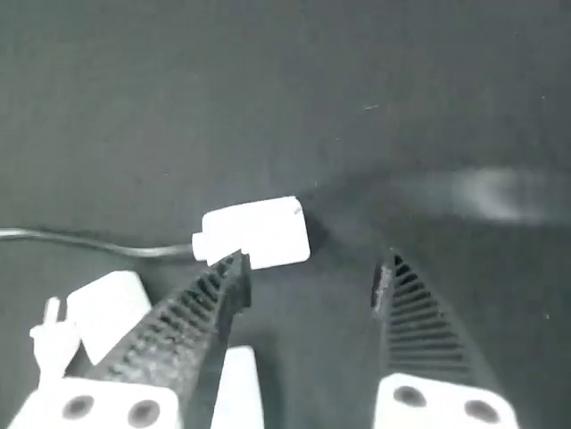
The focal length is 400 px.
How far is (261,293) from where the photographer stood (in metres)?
0.20

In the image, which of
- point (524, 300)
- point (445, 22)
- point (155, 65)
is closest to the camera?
point (524, 300)

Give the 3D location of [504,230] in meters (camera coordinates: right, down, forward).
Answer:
(0.106, 0.010, 0.192)

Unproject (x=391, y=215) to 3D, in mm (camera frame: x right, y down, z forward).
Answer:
(55, 4, 201)

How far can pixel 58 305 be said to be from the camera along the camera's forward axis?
0.20m

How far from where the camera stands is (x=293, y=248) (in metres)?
0.19

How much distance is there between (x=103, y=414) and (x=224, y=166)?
0.16 m

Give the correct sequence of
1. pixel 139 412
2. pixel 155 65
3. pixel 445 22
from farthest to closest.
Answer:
pixel 155 65 > pixel 445 22 > pixel 139 412

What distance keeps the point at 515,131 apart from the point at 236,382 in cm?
17.7

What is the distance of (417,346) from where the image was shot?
8.9 cm

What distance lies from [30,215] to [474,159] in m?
0.24

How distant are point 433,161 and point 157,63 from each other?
6.38 inches

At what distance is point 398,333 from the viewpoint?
93mm

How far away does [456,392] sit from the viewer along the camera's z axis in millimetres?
75

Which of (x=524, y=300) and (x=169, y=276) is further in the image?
(x=169, y=276)

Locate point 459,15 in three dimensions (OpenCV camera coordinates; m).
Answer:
(0.094, -0.100, 0.212)

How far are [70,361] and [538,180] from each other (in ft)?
0.83

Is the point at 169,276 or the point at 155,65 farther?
the point at 155,65

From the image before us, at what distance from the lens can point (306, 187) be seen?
0.689 ft

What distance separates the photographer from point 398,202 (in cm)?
20.2

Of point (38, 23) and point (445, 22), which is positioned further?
point (38, 23)

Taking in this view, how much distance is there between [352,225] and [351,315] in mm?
44

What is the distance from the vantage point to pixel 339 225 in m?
0.20
